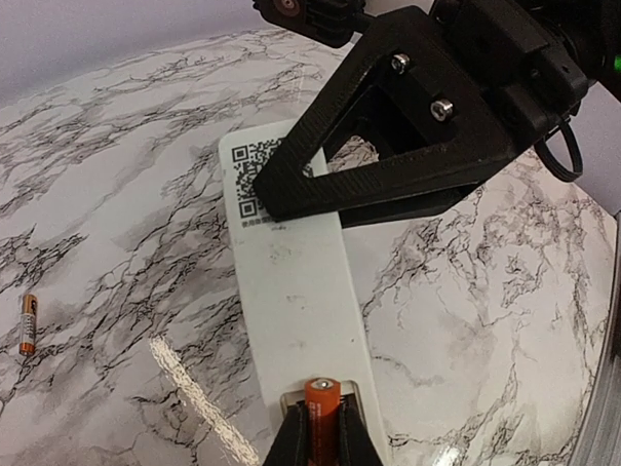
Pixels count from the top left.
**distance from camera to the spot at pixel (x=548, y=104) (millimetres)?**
86 millimetres

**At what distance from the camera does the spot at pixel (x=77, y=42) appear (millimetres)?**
386 millimetres

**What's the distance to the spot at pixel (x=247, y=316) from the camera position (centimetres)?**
10.1 centimetres

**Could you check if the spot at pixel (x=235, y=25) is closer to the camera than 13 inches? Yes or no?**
No

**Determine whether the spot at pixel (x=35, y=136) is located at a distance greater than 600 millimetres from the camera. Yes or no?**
No

